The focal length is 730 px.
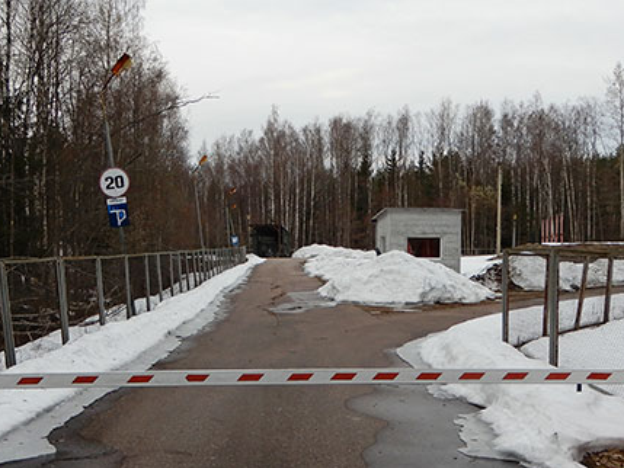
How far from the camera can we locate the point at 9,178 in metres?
18.5

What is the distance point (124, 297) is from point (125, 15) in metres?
18.0

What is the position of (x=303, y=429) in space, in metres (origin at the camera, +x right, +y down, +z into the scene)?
(-0.08, 1.70, 6.29)

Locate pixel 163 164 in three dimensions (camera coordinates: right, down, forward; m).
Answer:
(-8.24, -3.80, 40.29)

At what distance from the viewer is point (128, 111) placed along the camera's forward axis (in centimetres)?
2878

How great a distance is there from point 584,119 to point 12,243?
67451mm

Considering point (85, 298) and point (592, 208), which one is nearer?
point (85, 298)

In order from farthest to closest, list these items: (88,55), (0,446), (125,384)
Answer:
(88,55)
(0,446)
(125,384)

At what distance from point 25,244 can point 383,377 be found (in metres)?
17.3

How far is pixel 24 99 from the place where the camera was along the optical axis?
21.2 meters

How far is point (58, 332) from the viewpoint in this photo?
12.4 metres

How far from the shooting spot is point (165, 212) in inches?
1512

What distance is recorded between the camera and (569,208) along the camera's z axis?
68462mm

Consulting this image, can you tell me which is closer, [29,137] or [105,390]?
[105,390]

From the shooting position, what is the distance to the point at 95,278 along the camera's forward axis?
13370 mm

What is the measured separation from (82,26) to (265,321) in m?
13.0

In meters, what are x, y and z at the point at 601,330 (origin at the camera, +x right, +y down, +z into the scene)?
(3.68, 1.25, 9.56)

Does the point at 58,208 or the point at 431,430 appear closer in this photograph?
the point at 431,430

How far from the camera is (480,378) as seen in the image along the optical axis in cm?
483

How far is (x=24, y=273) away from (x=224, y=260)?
36.3 m

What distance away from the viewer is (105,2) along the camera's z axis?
29.3 meters

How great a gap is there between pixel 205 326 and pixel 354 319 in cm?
328

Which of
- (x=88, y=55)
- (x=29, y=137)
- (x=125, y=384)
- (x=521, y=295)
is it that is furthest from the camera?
(x=88, y=55)
